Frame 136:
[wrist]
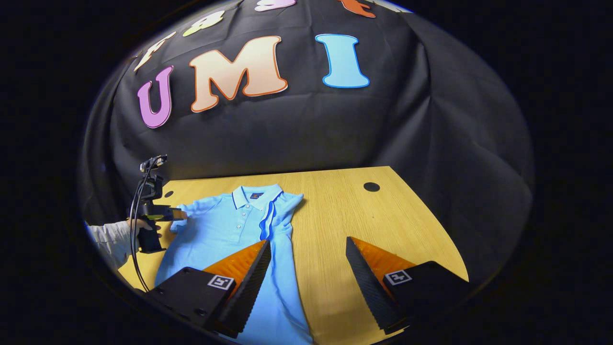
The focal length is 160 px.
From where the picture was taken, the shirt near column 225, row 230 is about 33.2 cm away.
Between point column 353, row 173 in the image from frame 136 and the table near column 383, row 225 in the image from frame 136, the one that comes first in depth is the table near column 383, row 225 in the image from frame 136.
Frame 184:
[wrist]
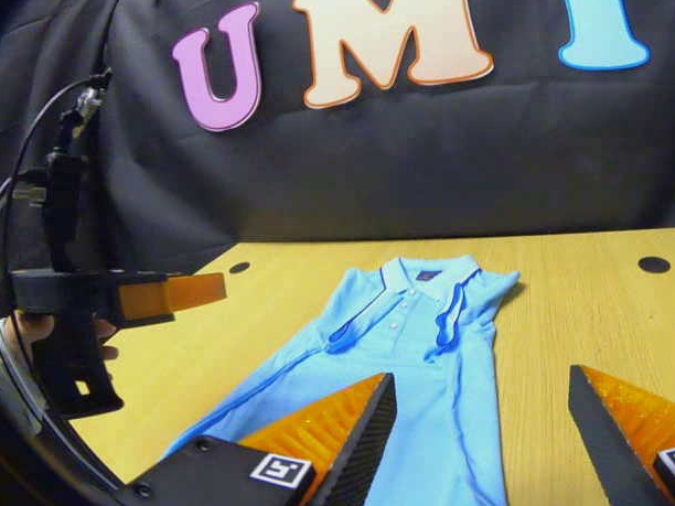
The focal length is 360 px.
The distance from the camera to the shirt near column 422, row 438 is 29.8 cm.
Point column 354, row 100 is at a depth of 60.1 cm.
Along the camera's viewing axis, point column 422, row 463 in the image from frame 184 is 27.2 cm out.
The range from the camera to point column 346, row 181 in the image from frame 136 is 51.2 cm.
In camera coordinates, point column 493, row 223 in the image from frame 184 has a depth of 61.6 cm.
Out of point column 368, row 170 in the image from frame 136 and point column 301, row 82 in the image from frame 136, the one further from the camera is point column 368, row 170 in the image from frame 136.
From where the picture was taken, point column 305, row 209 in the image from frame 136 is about 40.5 cm away.
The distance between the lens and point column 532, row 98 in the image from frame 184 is 46.8 cm.
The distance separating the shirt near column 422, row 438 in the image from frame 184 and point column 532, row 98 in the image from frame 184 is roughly 58.7 cm.
